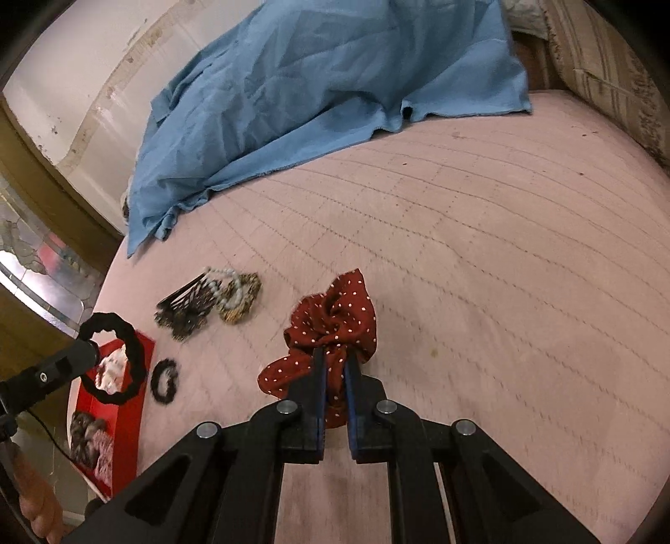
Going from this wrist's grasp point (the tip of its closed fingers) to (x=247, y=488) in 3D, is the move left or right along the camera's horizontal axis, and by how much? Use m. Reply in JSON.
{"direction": "left", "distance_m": 0.021}

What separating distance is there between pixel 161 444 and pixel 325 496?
0.642ft

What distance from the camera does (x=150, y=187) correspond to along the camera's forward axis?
0.481 metres

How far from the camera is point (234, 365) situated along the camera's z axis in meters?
0.215

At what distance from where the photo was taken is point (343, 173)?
0.307m

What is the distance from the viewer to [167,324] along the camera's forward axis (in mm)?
263

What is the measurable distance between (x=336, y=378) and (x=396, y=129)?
0.359 meters

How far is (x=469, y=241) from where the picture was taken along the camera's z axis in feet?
0.595

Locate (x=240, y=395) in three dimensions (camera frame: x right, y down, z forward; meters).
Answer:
(-0.077, 0.090, 0.195)

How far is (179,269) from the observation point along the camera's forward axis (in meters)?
0.367

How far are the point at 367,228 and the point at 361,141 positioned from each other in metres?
0.193

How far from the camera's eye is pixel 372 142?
327 millimetres

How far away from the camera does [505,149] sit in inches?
8.43

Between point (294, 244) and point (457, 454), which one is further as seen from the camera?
point (294, 244)

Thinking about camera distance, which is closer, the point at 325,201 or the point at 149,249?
the point at 325,201

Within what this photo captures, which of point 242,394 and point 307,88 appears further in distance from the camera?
point 307,88

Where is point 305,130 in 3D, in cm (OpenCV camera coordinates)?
(-4.3, -27.3, 38.0)

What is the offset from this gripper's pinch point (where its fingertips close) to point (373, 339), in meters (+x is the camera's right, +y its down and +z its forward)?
(0.021, -0.010, 0.003)

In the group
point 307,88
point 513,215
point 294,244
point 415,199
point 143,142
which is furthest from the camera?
point 143,142

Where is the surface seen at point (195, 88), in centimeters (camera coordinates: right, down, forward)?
(-33.2, -49.3, 42.0)

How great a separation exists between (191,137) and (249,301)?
409 millimetres

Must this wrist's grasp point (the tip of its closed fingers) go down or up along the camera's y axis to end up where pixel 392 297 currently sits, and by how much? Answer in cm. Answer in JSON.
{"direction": "up", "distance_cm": 3.0}

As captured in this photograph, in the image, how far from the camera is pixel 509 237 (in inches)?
6.52

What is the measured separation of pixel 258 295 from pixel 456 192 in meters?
0.220

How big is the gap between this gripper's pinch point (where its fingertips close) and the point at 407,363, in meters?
0.057

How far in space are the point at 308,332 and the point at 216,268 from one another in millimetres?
228

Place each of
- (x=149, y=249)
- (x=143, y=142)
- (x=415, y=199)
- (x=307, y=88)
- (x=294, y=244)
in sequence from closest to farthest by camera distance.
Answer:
(x=415, y=199) < (x=294, y=244) < (x=307, y=88) < (x=149, y=249) < (x=143, y=142)
